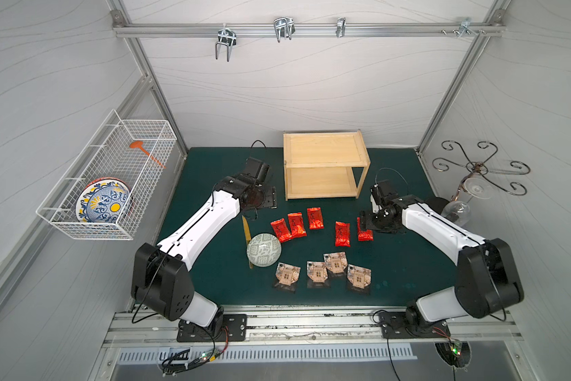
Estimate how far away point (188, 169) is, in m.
1.201
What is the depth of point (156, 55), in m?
0.915
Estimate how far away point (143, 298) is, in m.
0.442
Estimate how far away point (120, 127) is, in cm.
76.9
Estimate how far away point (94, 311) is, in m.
0.695
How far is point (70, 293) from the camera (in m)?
0.615
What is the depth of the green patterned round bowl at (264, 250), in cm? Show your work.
True span ≈ 11.8 cm
Edges: (264, 232), (264, 267)
Span in pixels = 267 − 232 = 35 px
Focal length ≈ 250 px
Distance = focal length × true span ÷ span in pixels = 250 × 11.8 ÷ 35 = 84.3 cm
